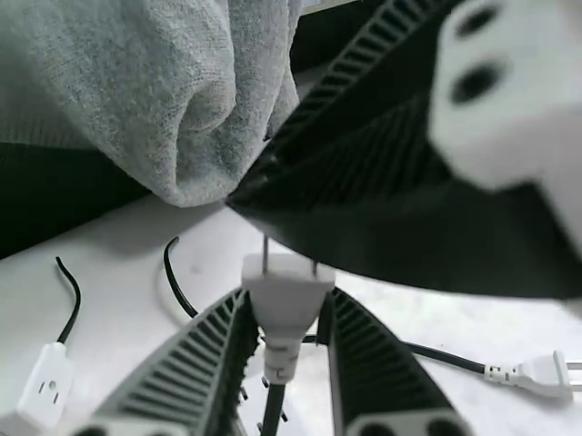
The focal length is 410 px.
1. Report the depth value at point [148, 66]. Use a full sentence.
Relative to the camera, point [148, 66] sits at a depth of 12.1 inches.
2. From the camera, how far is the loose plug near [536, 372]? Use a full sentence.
The camera is separated from the loose plug near [536, 372] by 8.1 inches.
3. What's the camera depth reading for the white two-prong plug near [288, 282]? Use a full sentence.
The white two-prong plug near [288, 282] is at a depth of 4.6 inches.
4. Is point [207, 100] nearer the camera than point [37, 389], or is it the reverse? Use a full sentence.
Out of point [207, 100] and point [37, 389], closest to the camera is point [37, 389].
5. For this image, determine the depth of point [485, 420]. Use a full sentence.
Point [485, 420] lies at roughly 7.8 inches from the camera.
